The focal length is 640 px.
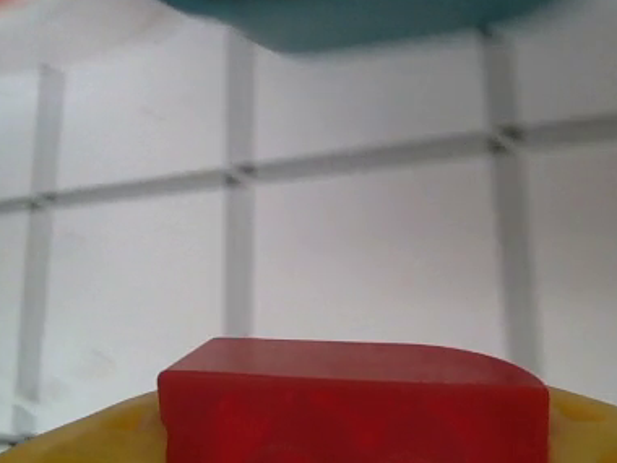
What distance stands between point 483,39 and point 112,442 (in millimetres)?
189

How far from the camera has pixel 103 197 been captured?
0.272m

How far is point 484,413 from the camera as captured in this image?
0.062m

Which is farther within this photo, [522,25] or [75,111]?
[75,111]

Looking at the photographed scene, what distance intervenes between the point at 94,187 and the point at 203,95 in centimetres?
6.2

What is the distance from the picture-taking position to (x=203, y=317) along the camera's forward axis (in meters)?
0.243

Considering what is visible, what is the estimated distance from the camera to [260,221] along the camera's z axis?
23.9 cm

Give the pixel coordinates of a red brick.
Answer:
(353,452)

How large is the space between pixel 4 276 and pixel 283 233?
0.137 metres

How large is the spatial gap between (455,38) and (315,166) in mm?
67

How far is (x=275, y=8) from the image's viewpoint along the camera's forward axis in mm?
179

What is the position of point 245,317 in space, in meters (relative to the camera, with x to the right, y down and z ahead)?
(-0.022, 0.031, 0.236)

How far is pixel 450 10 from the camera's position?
7.33 inches

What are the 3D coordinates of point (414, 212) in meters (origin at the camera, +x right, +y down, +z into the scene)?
(0.036, -0.007, 0.215)

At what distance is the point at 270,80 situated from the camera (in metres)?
0.247

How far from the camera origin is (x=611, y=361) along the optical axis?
0.184 m

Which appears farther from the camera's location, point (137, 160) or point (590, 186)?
point (137, 160)

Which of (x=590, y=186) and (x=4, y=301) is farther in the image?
(x=4, y=301)
